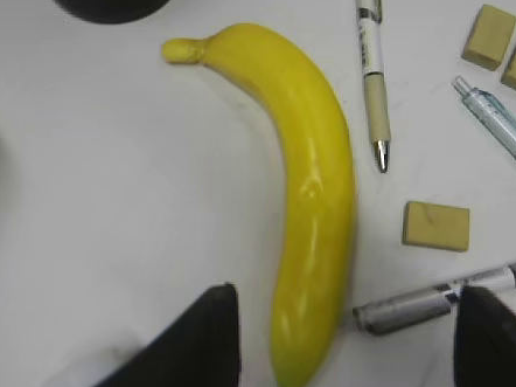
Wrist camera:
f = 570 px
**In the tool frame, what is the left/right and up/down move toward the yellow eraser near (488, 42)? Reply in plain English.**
To center the yellow eraser near (488, 42) on the tool axis, the gripper moves 8.3 cm to the right and 2.8 cm up.

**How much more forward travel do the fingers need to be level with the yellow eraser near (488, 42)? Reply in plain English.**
Depth-wise, along the approach, the yellow eraser near (488, 42) lies in front of the fingers by 23.1 cm.

